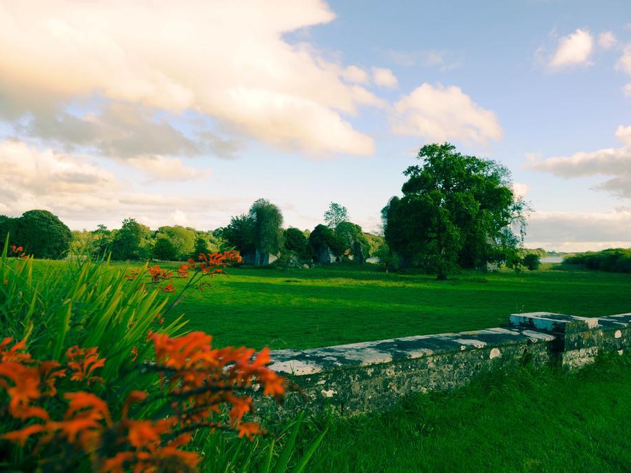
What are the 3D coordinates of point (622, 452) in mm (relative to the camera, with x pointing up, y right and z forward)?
(-2077, 2947, 3753)

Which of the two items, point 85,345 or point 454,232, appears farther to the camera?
point 454,232

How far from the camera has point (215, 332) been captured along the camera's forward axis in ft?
33.1

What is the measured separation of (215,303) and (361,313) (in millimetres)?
5808

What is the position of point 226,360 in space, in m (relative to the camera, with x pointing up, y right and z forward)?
(-0.36, -0.26, 1.18)

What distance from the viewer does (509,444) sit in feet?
12.2

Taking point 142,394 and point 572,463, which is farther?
point 572,463

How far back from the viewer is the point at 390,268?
154 feet

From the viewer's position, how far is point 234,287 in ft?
72.0

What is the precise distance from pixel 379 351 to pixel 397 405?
1.84 feet

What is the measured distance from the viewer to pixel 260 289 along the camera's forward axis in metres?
21.5

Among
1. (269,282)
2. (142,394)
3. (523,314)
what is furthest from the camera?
(269,282)

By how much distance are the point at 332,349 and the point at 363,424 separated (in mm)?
816

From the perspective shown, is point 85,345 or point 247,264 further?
point 247,264

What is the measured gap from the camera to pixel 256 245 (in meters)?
53.1

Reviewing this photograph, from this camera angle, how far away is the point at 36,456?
1.43m

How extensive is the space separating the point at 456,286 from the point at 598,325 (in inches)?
819

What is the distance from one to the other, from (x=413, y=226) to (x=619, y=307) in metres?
15.4

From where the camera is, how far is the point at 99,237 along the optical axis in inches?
144

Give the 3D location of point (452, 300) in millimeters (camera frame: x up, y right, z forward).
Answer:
(-2967, 6362, 18390)

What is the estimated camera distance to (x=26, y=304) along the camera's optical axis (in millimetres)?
2326

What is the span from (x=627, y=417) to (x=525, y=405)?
1226 millimetres

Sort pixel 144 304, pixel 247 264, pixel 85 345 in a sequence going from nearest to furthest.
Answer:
1. pixel 85 345
2. pixel 144 304
3. pixel 247 264
